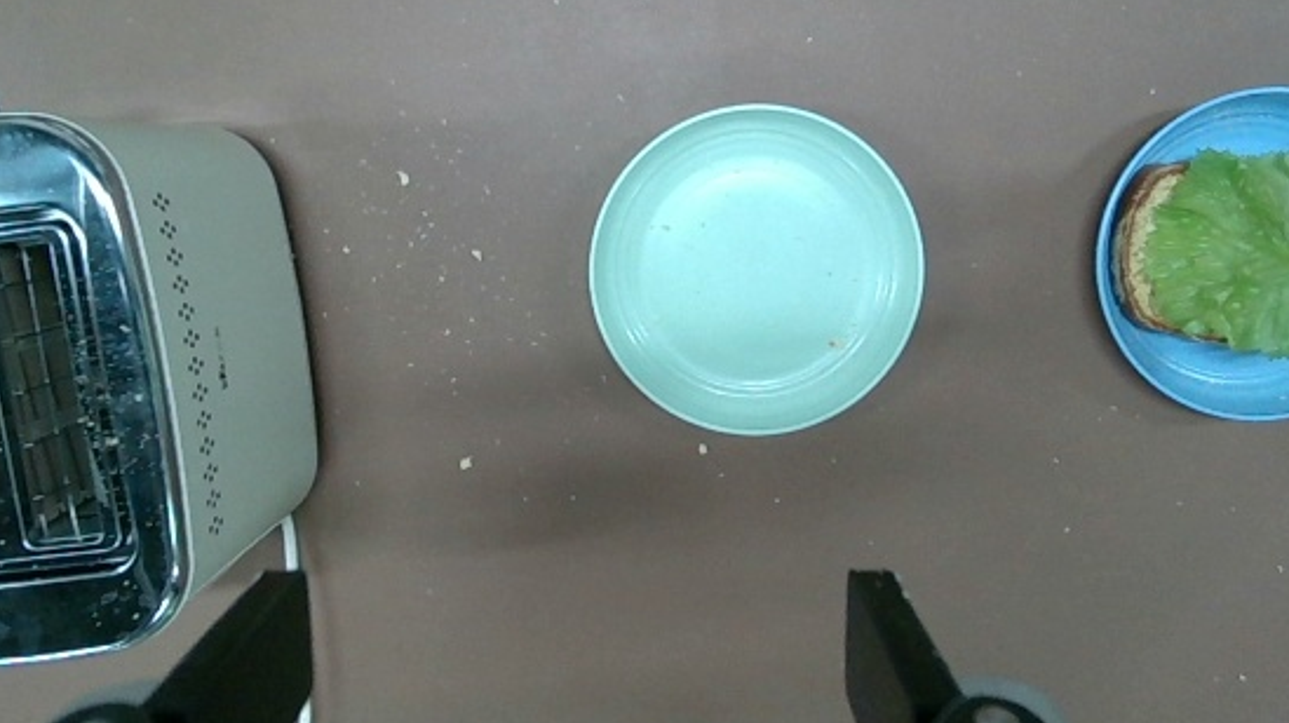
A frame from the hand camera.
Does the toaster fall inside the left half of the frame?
yes
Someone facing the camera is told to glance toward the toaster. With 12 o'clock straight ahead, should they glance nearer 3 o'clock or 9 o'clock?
3 o'clock
